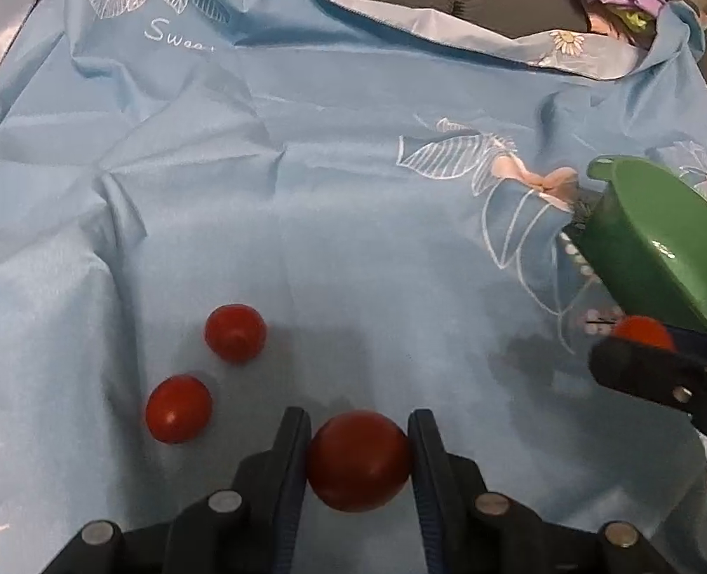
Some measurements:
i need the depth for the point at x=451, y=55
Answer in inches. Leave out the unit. 20.8
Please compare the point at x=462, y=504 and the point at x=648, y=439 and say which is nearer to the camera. point at x=462, y=504
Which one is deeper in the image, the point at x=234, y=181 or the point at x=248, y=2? point at x=248, y=2
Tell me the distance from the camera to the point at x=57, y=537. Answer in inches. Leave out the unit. 4.6
